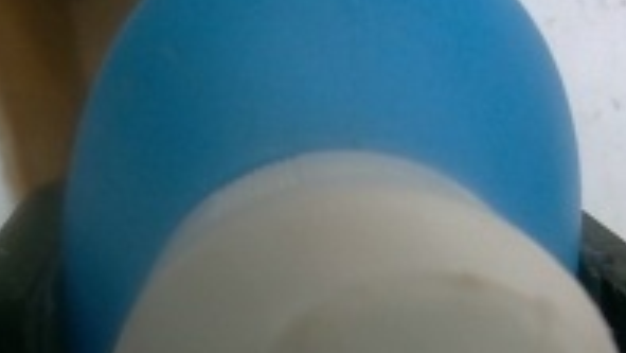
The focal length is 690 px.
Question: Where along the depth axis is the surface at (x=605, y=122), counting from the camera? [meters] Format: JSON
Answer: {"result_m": 0.471}

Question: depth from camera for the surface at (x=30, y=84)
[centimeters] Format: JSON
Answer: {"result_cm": 32.2}

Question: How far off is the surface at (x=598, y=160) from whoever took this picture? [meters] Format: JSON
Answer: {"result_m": 0.477}

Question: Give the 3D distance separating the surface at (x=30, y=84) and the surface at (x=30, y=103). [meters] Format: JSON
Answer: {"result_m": 0.012}

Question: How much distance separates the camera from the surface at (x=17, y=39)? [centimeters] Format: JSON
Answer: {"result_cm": 31.8}

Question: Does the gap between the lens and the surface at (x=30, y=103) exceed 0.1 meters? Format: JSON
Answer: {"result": true}

